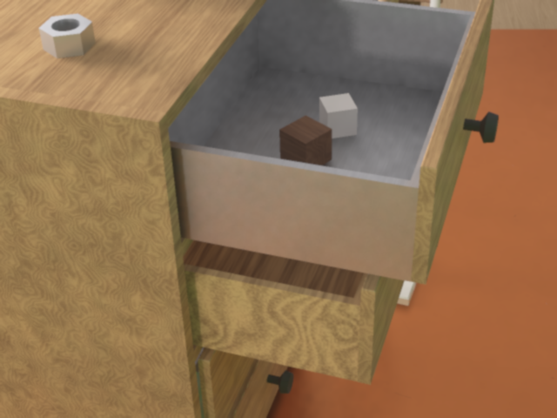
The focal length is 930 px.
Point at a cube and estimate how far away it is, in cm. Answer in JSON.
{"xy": [306, 142], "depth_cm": 83.5}
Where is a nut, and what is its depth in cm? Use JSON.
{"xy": [67, 36], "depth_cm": 76.8}
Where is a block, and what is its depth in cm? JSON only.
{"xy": [338, 114], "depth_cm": 88.6}
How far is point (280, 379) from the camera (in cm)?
108.6
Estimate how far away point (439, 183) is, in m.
0.70
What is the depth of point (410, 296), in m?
1.30
